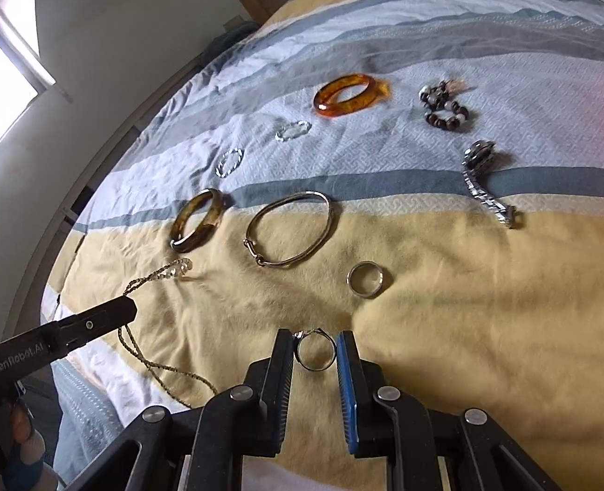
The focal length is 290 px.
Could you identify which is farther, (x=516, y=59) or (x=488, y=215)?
(x=516, y=59)

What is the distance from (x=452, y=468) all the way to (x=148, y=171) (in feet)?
2.042

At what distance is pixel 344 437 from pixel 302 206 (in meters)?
0.154

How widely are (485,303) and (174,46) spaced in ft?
7.088

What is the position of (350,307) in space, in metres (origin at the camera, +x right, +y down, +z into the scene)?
(0.025, 0.033, 0.147)

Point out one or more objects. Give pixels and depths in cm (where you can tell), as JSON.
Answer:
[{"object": "plain band ring", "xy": [366, 291]}, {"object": "small silver ring", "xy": [313, 367]}, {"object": "metal watch", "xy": [481, 155], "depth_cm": 15.1}, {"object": "necklace", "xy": [154, 275]}, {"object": "beaded bracelet", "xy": [446, 122]}]

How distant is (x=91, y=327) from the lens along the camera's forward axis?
0.133 meters

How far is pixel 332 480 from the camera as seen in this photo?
0.322 feet

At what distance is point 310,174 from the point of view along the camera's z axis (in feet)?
0.740

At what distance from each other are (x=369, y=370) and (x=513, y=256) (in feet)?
0.311

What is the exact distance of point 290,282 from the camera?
0.570 ft

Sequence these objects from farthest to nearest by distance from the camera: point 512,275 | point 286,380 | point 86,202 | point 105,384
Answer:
point 86,202
point 105,384
point 512,275
point 286,380

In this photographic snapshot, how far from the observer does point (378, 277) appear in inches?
5.93

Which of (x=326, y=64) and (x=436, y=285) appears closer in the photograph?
(x=436, y=285)

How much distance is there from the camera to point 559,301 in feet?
0.294

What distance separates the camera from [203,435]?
0.054 meters

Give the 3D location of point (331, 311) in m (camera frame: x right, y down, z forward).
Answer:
(0.015, 0.035, 0.149)

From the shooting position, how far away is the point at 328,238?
0.180 m
